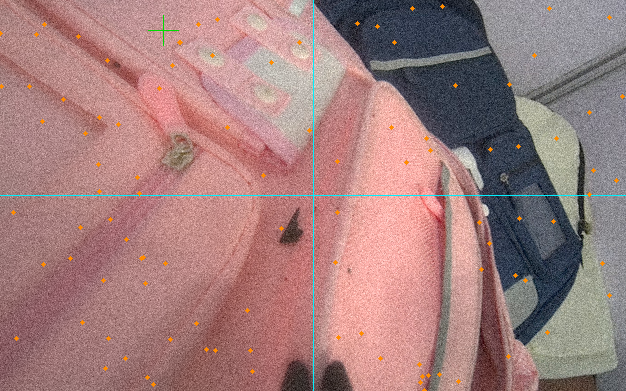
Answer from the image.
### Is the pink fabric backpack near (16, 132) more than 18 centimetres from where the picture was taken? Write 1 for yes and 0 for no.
0

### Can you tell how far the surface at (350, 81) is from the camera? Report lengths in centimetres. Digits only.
22.7

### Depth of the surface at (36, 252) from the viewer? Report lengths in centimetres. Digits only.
10.4

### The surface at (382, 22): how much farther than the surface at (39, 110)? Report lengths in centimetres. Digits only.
18.8

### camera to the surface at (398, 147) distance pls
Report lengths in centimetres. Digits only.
17.6

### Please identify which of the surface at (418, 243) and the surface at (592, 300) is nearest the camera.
surface at (418, 243)

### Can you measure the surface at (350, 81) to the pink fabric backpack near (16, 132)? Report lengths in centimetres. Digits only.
19.0

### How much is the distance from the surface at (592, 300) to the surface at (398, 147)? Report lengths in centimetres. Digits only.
49.8

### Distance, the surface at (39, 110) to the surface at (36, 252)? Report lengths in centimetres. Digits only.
5.9

